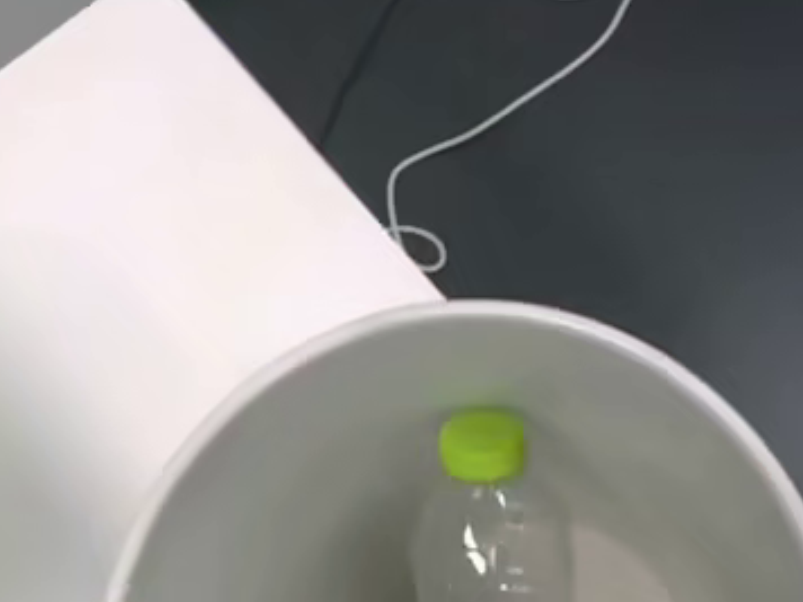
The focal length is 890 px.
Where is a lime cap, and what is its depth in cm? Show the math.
Pixel: (481, 445)
Endpoints: (438, 446), (524, 446)
Span in the image = 524 - 438 = 86 px
Real span: about 3.1 cm
Distance = focal length * real span / span in the image = 890 * 3.1 / 86 = 32.1 cm
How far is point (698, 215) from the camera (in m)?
1.32
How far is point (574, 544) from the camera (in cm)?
46.7
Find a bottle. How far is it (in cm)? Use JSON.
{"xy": [488, 560], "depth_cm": 32.7}
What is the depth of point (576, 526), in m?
0.47
